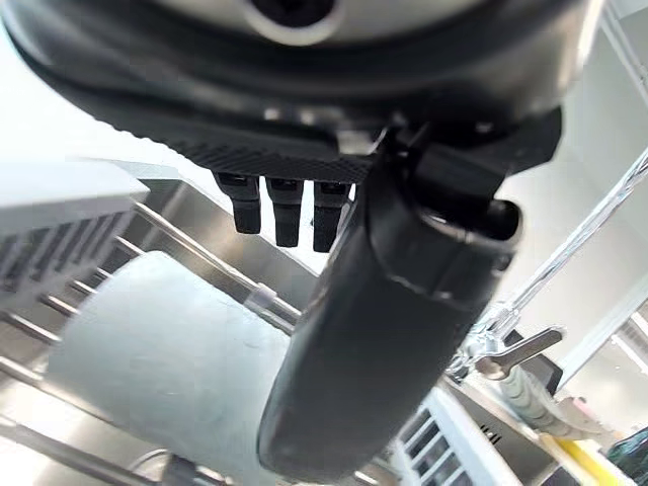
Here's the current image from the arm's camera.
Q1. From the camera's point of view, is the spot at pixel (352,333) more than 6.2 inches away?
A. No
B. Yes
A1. A.

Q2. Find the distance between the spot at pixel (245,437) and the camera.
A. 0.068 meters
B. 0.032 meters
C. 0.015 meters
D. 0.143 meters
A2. D.

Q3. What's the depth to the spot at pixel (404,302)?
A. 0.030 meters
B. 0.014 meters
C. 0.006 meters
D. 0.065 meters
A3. D.

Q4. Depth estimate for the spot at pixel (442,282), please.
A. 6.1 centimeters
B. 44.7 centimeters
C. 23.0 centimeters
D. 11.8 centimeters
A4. A.

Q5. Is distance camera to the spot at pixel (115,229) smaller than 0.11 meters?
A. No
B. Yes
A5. A.

